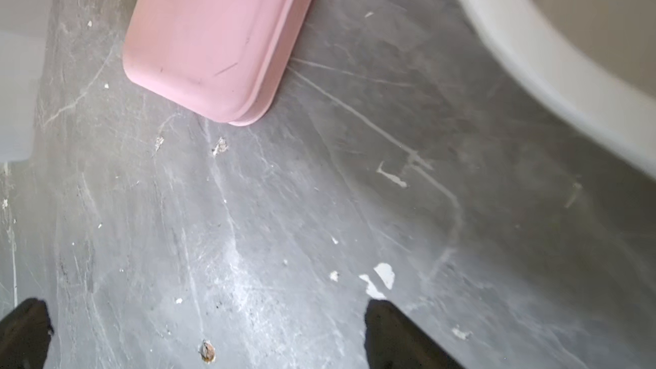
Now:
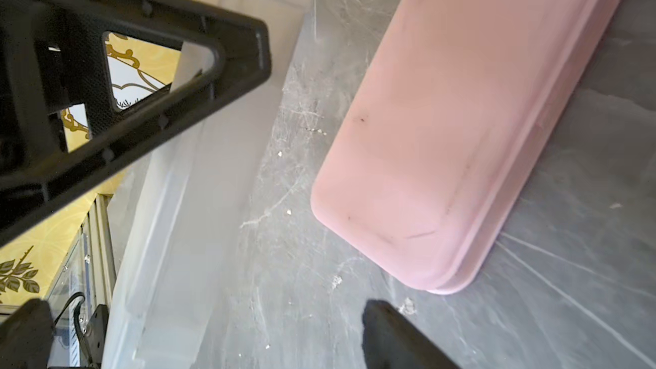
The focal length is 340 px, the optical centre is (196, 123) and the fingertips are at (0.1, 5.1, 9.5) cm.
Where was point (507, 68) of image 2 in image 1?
out of view
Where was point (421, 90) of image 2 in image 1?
out of view
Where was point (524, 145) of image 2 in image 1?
out of view
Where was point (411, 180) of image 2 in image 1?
[216, 16]
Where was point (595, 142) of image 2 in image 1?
out of view
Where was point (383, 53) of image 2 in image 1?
out of view
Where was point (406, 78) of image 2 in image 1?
out of view
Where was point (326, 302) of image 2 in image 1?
[151, 165]
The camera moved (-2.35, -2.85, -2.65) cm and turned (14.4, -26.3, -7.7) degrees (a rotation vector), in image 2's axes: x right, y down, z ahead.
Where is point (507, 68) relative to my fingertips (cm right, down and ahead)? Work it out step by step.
Match in image 1: out of view, so can't triangulate
Estimated depth ≈ 15.9 cm
Right of the camera ≈ 14.6 cm
Down from the camera ≈ -2.4 cm
From the fingertips = (right, down, depth) − fingertips = (14.6, -2.4, 15.9) − (0.1, 5.1, 9.5) = (14.5, -7.5, 6.4) cm
Is that point where the fingertips would close? no
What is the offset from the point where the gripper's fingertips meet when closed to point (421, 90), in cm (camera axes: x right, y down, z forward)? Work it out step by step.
Match in image 1: out of view, so can't triangulate
Estimated depth ≈ 18.6 cm
Right of the camera = (x − centre x) × depth ÷ focal length = (421 − 196) × 18.6 ÷ 340 = 12.3 cm
Down from the camera = (y − centre y) × depth ÷ focal length = (90 − 123) × 18.6 ÷ 340 = -1.8 cm
From the fingertips = (right, down, depth) − fingertips = (12.3, -1.8, 18.6) − (0.1, 5.1, 9.5) = (12.2, -6.9, 9.1) cm
Is that point where the fingertips would close? no
